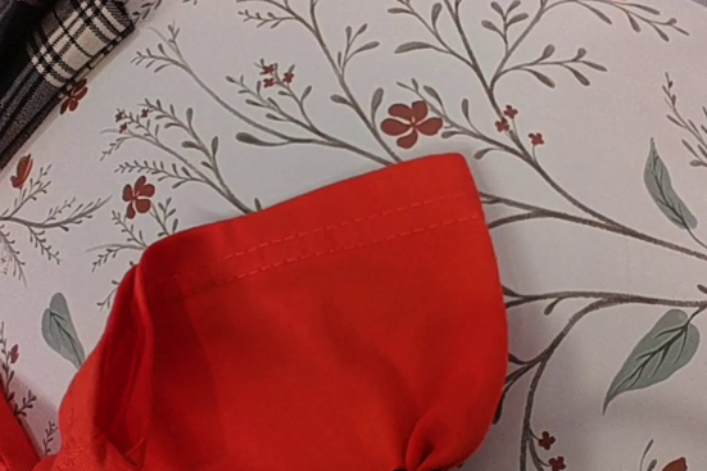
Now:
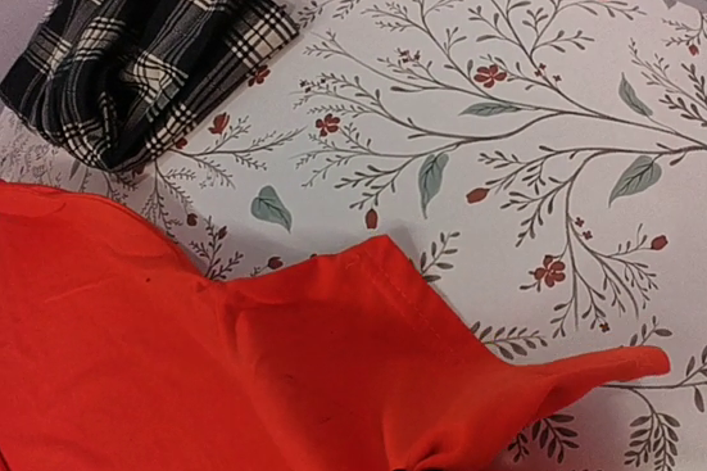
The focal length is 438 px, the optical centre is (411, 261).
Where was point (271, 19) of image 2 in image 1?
[88, 10]
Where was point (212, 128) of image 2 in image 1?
[14, 179]
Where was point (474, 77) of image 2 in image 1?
[381, 124]
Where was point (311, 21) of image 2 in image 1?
[154, 8]
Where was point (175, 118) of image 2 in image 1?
out of view
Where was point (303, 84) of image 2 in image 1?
[119, 116]
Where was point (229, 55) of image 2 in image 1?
[27, 70]
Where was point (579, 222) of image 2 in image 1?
[546, 441]
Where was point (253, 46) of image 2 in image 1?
[59, 54]
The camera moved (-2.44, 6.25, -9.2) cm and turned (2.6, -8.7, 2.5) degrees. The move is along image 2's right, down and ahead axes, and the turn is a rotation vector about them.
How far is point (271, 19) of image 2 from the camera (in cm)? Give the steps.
In image 1: (88, 10)
Lens distortion: too large to triangulate
Depth ≈ 23.4 cm
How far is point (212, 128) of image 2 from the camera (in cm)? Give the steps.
In image 1: (14, 179)
Lens distortion: too large to triangulate
Depth ≈ 25.0 cm
